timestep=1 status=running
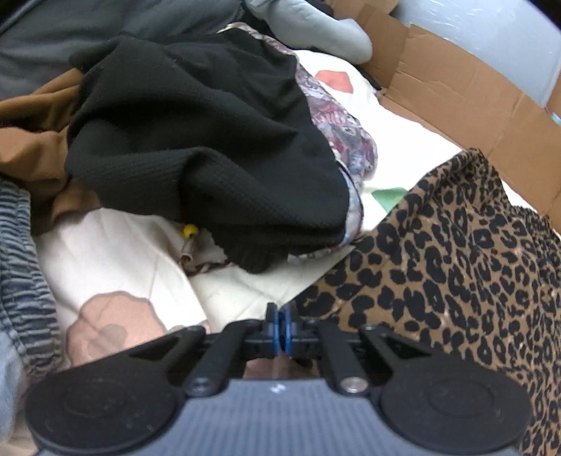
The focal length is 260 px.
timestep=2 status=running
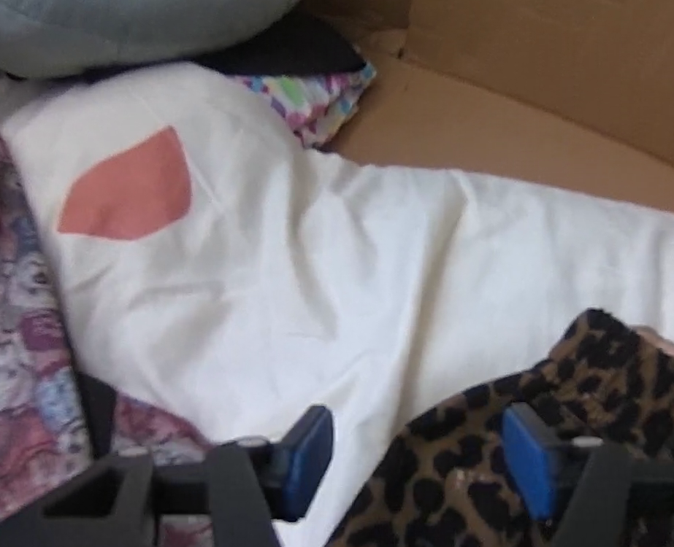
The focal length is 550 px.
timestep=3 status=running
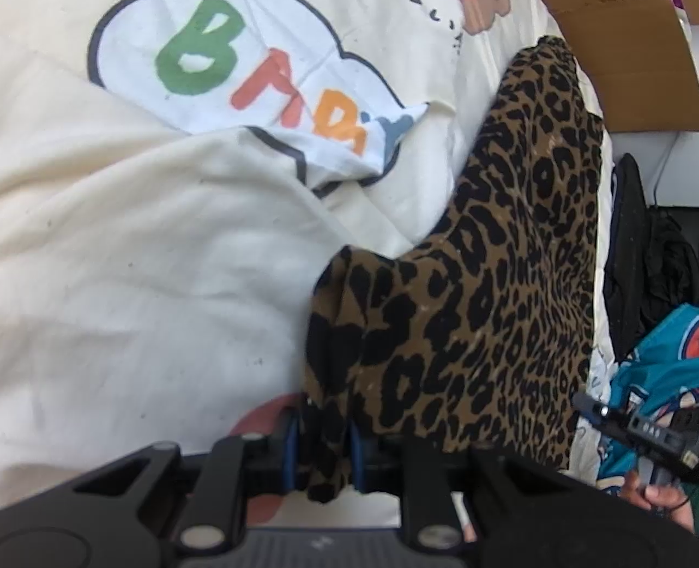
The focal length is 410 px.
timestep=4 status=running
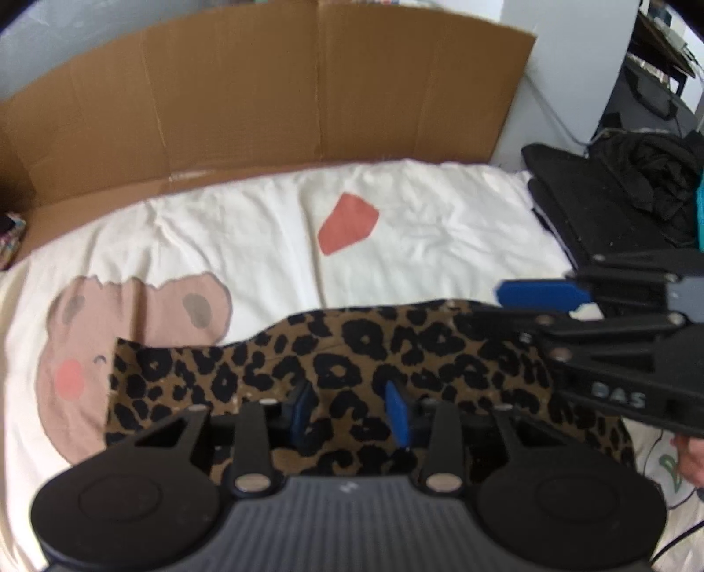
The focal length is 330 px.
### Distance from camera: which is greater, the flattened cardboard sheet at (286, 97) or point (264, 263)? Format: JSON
{"answer": "flattened cardboard sheet at (286, 97)"}

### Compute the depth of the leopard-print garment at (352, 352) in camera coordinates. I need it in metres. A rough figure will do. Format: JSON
{"answer_m": 0.17}

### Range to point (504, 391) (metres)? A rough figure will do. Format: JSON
{"answer_m": 0.17}

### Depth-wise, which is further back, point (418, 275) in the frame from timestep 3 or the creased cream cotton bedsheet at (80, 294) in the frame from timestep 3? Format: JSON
{"answer": "point (418, 275) in the frame from timestep 3"}

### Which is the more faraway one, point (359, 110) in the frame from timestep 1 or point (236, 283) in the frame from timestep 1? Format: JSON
{"answer": "point (359, 110) in the frame from timestep 1"}

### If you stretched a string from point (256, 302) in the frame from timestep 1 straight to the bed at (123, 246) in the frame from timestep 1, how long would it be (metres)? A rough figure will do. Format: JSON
{"answer_m": 0.10}

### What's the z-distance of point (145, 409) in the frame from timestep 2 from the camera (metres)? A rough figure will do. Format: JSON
{"answer_m": 0.20}

